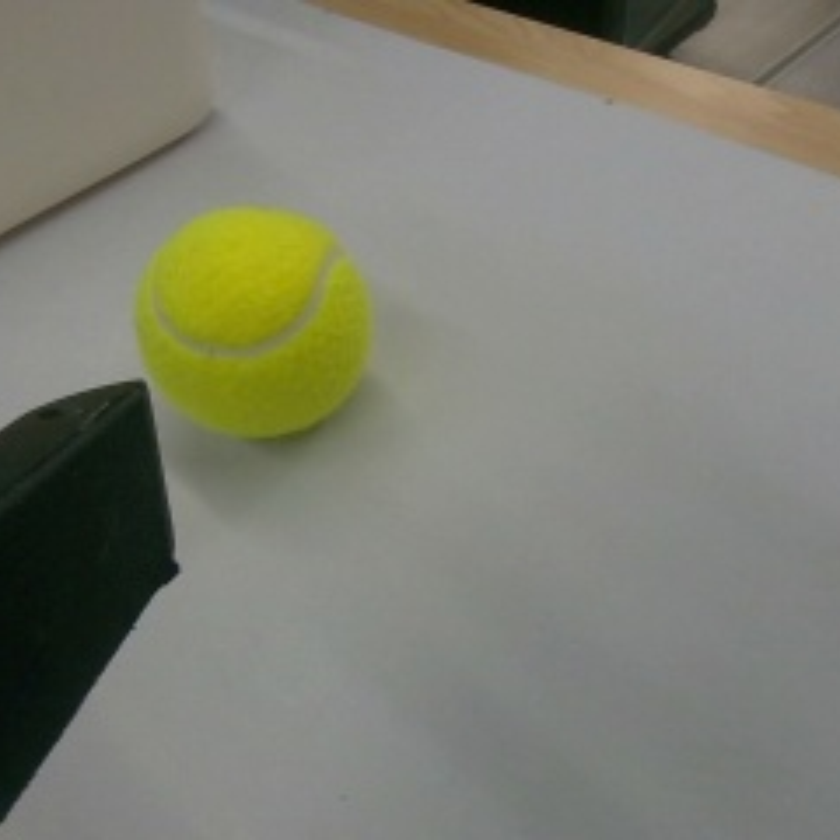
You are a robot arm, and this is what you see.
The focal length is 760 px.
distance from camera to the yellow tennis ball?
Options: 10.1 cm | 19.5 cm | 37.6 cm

19.5 cm

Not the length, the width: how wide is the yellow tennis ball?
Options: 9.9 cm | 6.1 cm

6.1 cm

